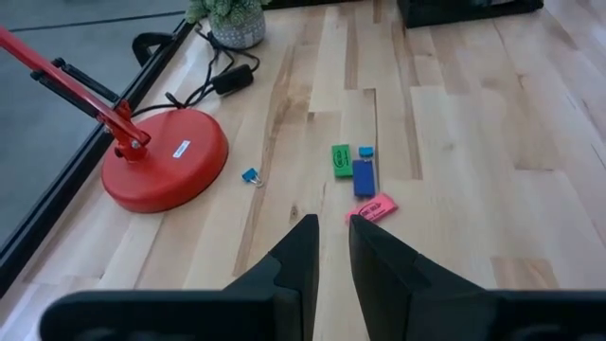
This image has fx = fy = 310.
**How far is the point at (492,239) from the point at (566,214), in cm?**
7.0

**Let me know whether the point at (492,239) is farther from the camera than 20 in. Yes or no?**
No.

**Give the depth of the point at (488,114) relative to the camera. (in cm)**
35.2

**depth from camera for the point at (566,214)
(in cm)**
26.4

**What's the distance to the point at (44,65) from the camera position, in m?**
0.290

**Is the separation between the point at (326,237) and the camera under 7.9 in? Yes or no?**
No.

